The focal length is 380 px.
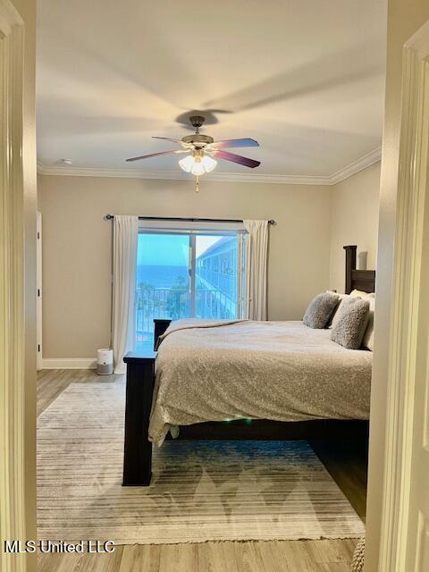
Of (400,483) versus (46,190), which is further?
(46,190)

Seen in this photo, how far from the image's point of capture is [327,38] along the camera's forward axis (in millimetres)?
2135

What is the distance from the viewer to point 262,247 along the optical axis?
207 inches

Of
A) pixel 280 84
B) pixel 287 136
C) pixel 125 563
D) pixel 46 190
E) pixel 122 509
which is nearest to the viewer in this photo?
pixel 125 563

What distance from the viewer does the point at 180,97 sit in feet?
9.50

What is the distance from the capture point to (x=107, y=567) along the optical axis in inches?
70.1

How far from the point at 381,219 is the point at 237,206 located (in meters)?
4.21

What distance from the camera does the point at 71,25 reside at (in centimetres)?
205

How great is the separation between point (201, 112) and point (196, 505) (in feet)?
9.52

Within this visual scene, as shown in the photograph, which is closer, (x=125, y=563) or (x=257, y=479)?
(x=125, y=563)

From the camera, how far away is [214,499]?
233 cm

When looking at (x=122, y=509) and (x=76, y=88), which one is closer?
(x=122, y=509)

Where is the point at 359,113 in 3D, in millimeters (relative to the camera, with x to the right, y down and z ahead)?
(1199, -1421, 3135)

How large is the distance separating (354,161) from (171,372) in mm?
3450

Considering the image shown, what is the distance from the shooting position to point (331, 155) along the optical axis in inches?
170

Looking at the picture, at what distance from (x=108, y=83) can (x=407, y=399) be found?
271cm

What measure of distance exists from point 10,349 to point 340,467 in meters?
2.55

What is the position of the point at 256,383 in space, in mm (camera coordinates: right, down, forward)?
(277, 638, 2475)

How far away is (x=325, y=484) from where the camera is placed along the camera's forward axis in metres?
2.52

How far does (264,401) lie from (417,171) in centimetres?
182

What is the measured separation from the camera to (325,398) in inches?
98.4

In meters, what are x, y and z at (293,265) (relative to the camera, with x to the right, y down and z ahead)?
(1.13, -0.29, 5.44)

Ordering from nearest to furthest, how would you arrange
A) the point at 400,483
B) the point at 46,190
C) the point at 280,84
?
the point at 400,483 < the point at 280,84 < the point at 46,190
